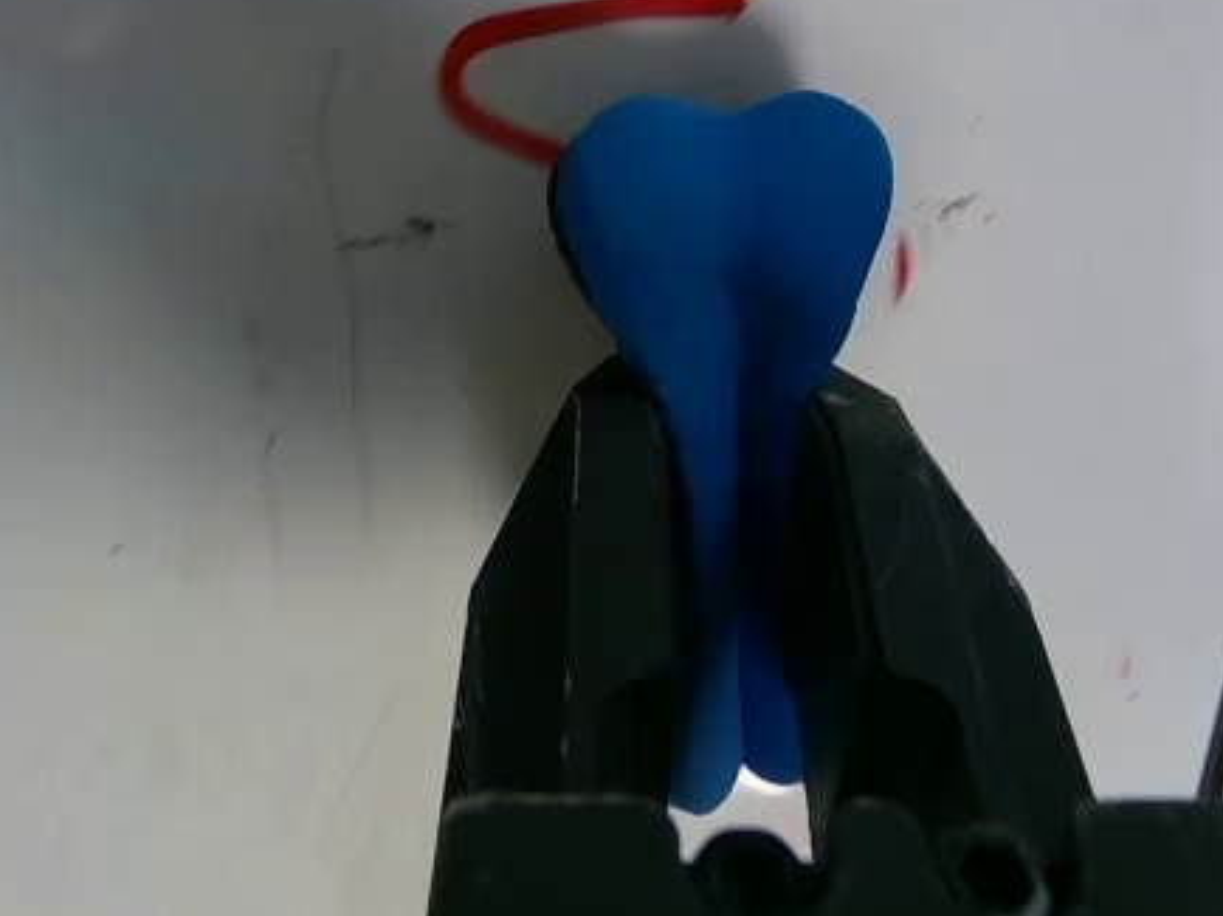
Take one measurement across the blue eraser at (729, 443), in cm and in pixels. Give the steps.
True span: about 6.7 cm
Edges: (718, 108), (741, 761)
Span in the image = sqrt((741 - 718)^2 + (761 - 108)^2) = 653 px
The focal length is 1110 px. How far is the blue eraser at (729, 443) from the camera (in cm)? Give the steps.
Distance from the camera = focal length * true span / span in the image = 1110 * 6.7 / 653 = 11.4 cm
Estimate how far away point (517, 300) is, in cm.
13.4
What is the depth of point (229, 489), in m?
0.132
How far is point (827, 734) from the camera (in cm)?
9.1
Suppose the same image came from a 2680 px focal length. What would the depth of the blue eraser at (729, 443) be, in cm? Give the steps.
Distance from the camera = focal length * true span / span in the image = 2680 * 6.7 / 653 = 27.5 cm
